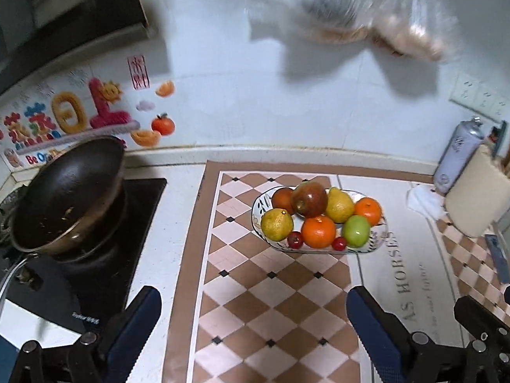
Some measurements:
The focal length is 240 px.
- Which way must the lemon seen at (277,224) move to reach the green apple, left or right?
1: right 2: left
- 1
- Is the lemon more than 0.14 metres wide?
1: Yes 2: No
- 2
